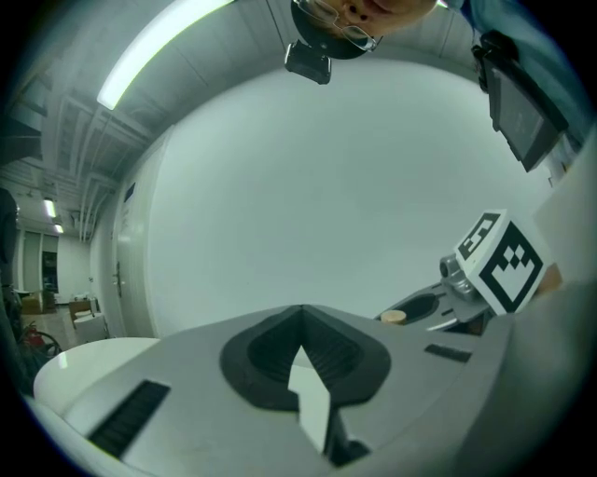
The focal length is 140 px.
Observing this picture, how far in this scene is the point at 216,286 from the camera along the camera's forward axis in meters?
0.39

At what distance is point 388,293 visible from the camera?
354 mm

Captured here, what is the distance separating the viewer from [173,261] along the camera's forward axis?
401mm

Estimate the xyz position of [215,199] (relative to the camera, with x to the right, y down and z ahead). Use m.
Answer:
(-0.257, -0.115, 0.391)

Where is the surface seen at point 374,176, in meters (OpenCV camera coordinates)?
(0.214, -0.172, 0.354)

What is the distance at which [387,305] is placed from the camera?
13.93 inches

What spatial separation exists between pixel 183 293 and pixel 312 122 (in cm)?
72.3

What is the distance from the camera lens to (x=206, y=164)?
1.292 ft

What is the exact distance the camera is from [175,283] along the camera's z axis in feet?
1.32

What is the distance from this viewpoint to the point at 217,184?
0.39m

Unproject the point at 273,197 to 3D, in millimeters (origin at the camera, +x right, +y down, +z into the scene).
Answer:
(-70, -109, 378)

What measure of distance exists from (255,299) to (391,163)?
22.54 inches

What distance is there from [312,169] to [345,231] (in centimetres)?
19.4

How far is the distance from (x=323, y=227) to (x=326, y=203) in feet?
0.22

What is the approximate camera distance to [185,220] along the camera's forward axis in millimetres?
398

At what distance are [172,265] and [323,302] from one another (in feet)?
1.75

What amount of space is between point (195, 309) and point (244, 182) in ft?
1.53

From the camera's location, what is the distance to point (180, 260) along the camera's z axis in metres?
0.40
